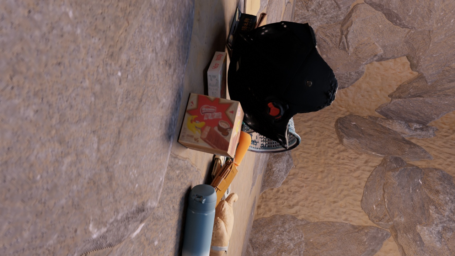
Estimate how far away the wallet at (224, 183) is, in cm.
86.9
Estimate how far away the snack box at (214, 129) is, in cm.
60.4
